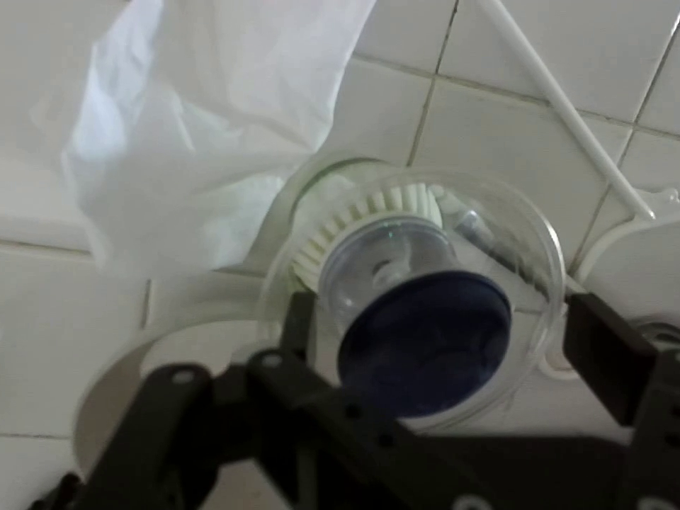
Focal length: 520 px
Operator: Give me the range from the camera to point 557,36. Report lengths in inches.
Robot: 9.3 in.
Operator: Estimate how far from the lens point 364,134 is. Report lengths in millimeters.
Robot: 241 mm.
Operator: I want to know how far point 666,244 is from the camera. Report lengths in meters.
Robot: 0.299 m.
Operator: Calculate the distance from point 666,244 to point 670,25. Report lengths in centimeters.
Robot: 12.1 cm.
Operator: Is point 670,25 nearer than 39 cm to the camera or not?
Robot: Yep.
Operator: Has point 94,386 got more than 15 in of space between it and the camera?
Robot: Nope.
